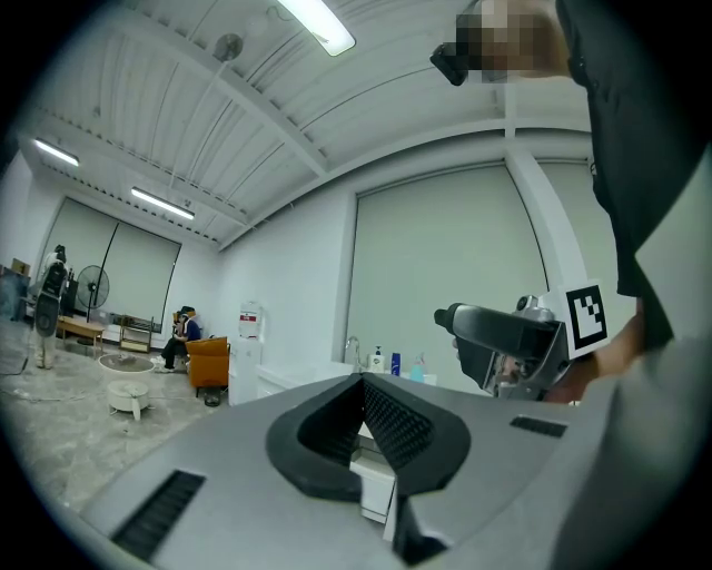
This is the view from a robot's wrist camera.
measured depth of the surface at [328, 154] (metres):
1.54
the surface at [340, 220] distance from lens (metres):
1.55
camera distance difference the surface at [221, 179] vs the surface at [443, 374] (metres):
0.78
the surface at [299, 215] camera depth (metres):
1.98
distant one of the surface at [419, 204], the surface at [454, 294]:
surface at [419, 204]
